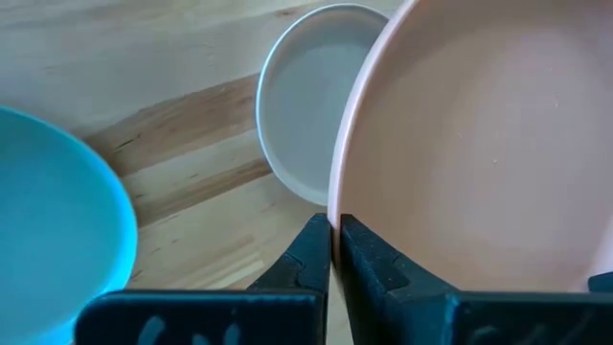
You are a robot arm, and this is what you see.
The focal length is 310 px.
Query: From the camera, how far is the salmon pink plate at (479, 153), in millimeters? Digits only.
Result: 135
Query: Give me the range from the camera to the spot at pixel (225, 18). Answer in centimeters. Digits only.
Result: 24.5
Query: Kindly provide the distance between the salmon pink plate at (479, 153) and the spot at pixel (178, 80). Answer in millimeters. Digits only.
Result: 215
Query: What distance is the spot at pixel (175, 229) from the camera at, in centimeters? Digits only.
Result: 26.4
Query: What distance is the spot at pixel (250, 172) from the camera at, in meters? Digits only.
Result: 0.283
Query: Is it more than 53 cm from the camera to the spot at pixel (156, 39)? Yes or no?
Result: no
